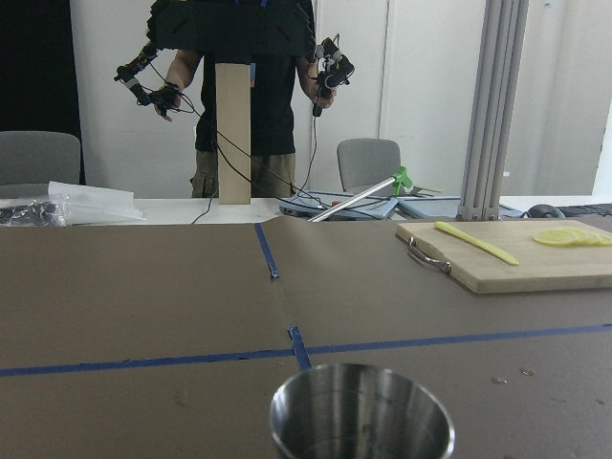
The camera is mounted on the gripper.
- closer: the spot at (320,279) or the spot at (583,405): The spot at (583,405)
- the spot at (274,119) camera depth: 1598 mm
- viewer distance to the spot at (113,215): 1076 mm
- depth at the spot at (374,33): 2545 mm
